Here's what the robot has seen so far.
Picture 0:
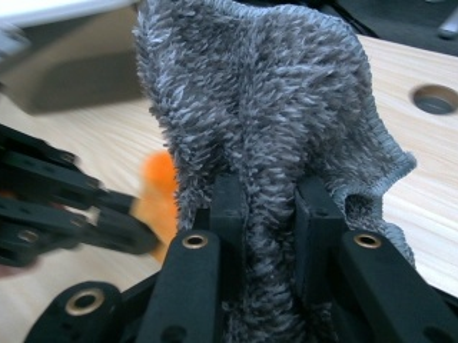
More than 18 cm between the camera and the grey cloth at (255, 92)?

no

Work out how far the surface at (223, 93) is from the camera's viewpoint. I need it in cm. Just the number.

9.4

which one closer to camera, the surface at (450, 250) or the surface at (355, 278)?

surface at (355, 278)

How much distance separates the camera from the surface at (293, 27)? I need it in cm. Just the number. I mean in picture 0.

8.8

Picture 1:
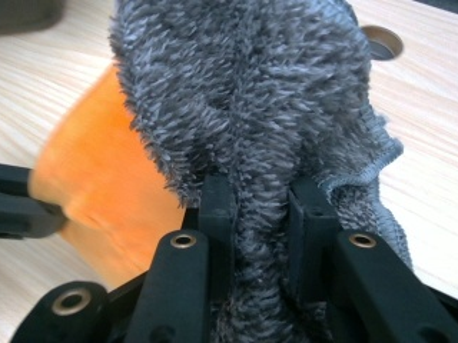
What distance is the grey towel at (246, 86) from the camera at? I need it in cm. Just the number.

8.8

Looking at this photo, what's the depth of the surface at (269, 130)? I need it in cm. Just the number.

8.6

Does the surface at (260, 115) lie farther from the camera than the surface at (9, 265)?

no

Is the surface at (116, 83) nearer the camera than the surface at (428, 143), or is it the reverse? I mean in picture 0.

surface at (428, 143)

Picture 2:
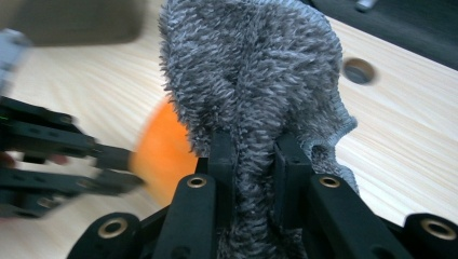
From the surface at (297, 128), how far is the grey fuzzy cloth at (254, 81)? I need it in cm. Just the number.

2.8

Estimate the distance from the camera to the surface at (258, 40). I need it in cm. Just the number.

8.8

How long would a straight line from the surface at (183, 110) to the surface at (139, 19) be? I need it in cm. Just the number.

33.0

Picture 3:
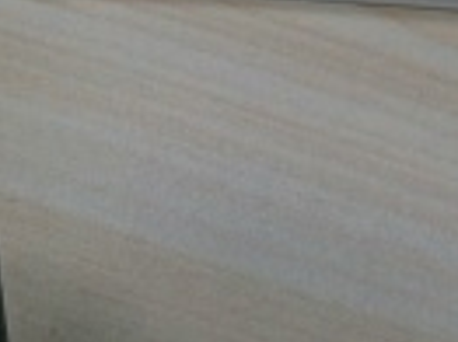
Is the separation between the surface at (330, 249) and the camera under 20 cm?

yes

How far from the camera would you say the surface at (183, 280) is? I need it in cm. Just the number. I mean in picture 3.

10.6

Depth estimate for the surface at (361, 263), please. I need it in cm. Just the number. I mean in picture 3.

10.5

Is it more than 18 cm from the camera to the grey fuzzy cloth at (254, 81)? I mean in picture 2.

no

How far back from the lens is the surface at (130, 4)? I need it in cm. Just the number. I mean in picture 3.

13.3

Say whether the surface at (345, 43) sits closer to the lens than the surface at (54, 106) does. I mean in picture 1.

yes

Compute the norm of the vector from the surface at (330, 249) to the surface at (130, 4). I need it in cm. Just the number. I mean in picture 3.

5.7

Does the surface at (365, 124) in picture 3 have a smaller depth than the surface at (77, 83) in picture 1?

yes

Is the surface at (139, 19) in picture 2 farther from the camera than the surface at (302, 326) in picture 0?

yes

